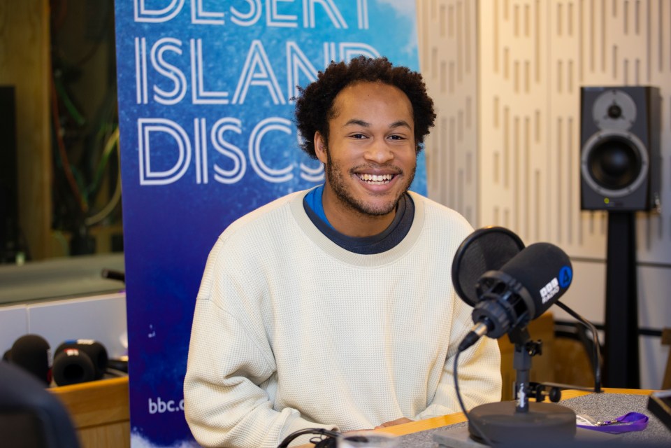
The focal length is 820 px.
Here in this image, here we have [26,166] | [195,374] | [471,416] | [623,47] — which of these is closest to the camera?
[471,416]

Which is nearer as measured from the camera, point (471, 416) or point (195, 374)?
point (471, 416)

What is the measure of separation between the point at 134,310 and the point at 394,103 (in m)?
1.02

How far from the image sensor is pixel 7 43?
189 inches

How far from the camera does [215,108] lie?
255 centimetres

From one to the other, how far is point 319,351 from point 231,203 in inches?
35.0

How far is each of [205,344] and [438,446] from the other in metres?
0.65

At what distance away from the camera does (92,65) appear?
5141 mm

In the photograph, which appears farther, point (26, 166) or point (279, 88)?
point (26, 166)

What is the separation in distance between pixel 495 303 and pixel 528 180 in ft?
10.5

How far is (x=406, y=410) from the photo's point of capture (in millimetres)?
1880

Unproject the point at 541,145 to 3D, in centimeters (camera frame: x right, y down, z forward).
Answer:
(107, -40, 423)

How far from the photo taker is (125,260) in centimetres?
244

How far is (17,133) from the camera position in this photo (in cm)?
482

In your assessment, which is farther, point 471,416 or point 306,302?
point 306,302

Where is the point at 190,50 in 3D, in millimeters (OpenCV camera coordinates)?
(-446, -534, 2512)

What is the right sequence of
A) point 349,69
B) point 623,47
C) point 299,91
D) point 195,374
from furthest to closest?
point 623,47, point 299,91, point 349,69, point 195,374

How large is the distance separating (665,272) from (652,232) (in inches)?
7.9

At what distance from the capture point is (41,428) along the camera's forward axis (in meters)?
0.58

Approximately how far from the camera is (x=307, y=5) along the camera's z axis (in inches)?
106

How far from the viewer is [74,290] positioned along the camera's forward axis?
3.12 meters

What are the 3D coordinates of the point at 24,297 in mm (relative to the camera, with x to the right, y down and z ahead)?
(-1127, 267, 2959)

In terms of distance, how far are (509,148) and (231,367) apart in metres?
2.87
